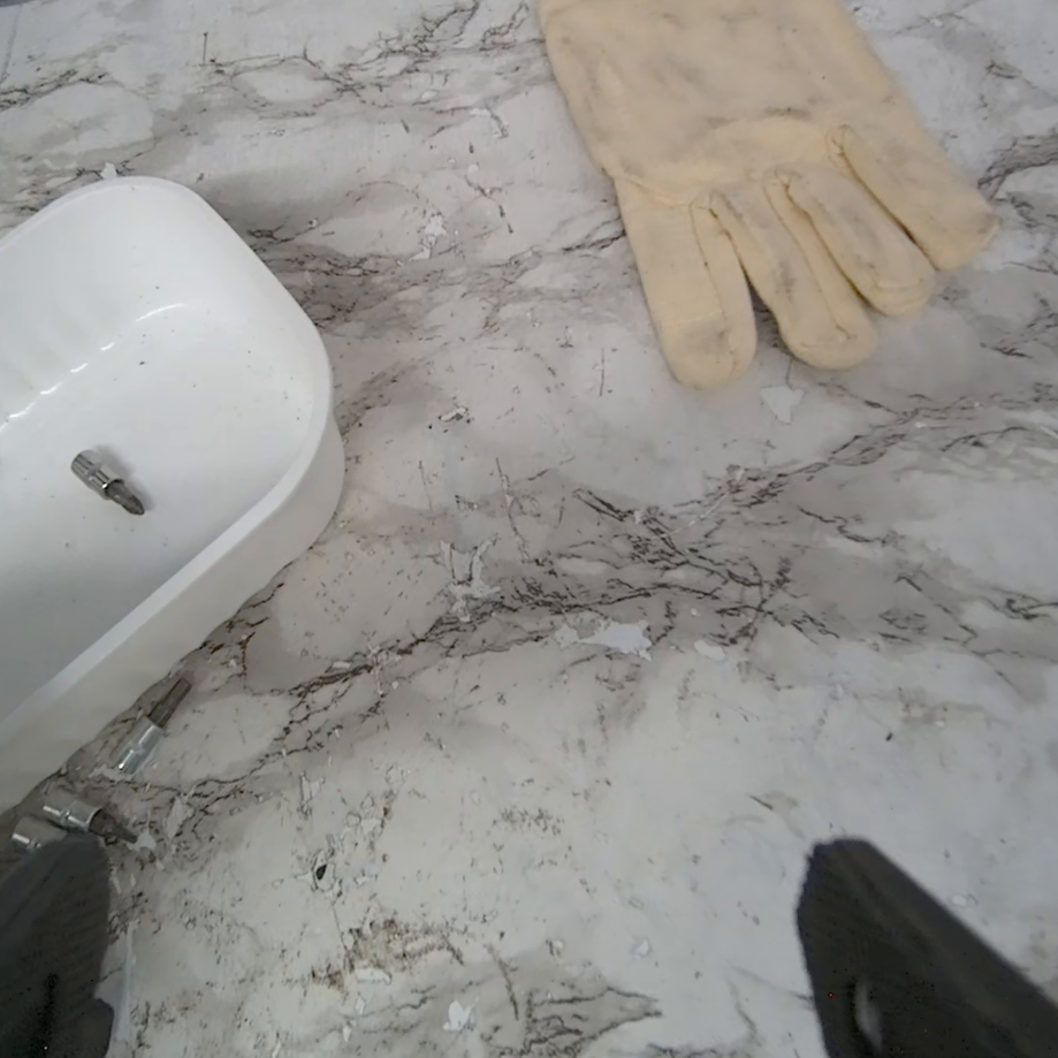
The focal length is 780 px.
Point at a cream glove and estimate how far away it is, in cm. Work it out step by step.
Pixel: (776, 166)
Edge pixels: (616, 190), (894, 81)
Apparent size = sqrt((894 - 616)^2 + (190 - 81)^2) = 299 px
Actual size: about 12.8 cm
Depth = focal length * actual size / apparent size = 780 * 12.8 / 299 = 33.4 cm
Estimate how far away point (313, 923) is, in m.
0.249
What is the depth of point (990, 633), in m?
0.254
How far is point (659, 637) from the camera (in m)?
0.269
